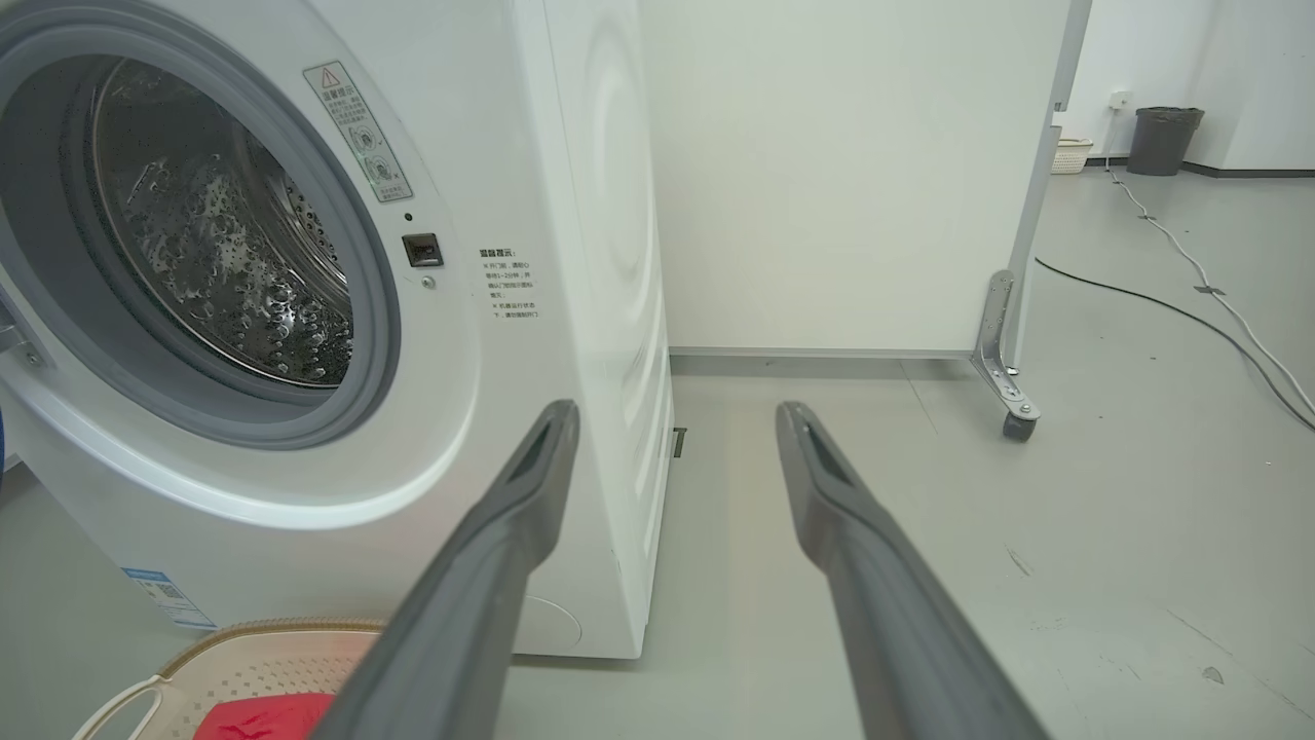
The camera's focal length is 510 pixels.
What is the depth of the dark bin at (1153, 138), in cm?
201.2
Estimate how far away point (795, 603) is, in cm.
58.5
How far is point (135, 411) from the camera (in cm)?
41.9
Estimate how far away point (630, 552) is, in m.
0.47
